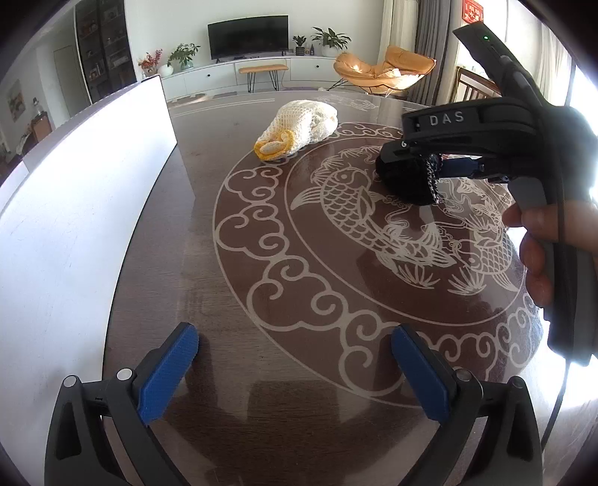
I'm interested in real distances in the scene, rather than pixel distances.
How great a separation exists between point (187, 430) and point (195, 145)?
279mm

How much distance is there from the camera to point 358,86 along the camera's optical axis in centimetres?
137.6

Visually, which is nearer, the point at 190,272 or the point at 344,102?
the point at 190,272

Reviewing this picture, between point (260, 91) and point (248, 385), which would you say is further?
point (260, 91)

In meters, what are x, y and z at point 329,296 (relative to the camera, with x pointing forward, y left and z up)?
(0.127, -0.021, -0.021)

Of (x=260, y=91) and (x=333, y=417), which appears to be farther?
(x=260, y=91)

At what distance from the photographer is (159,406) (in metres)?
0.063

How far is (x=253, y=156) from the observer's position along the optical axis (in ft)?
0.700

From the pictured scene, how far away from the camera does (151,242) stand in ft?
0.495

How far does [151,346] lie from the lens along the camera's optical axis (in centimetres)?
10.7

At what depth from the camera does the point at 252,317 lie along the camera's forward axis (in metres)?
0.120

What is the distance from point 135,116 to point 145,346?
19.1 centimetres

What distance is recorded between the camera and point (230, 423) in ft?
0.286

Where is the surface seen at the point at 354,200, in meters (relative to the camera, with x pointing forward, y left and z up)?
(0.174, -0.049, 0.047)

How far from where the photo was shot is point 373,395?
0.311 feet

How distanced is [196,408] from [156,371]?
0.040 metres

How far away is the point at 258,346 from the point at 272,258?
0.055 m
